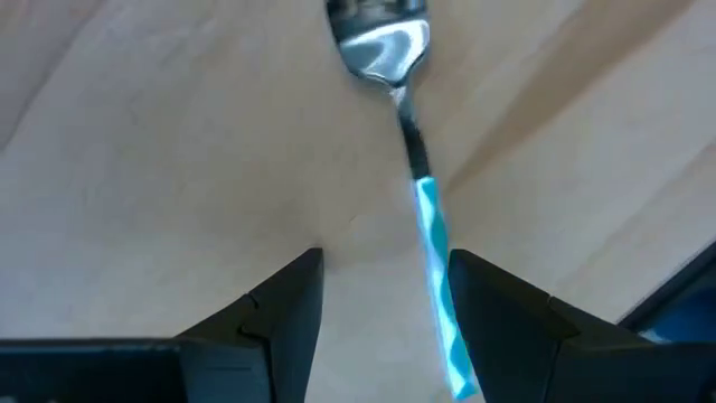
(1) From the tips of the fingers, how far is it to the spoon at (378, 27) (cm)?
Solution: about 6.6 cm
